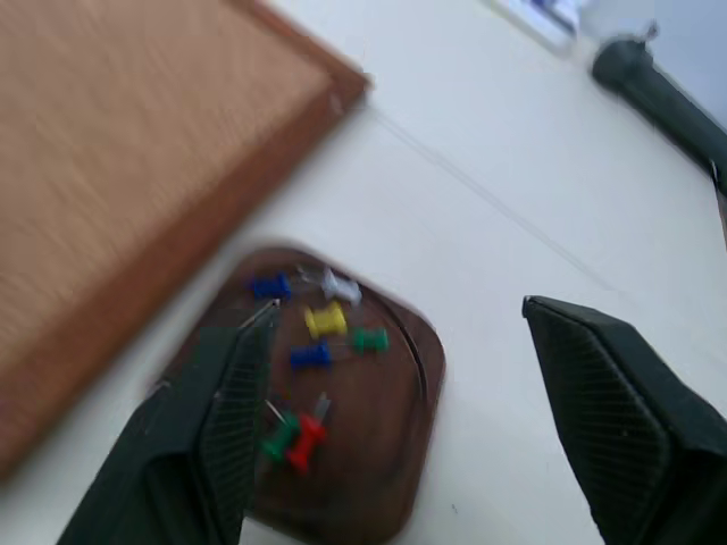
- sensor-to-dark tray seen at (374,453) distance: 15.7 cm
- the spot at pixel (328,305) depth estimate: 17.6 cm
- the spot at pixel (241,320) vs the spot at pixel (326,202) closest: the spot at pixel (241,320)
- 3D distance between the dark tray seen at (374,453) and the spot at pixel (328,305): 5.7 cm
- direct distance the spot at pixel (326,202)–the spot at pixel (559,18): 41.8 cm
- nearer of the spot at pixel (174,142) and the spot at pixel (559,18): the spot at pixel (174,142)
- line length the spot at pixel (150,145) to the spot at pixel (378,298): 10.7 cm
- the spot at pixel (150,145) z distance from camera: 16.8 cm
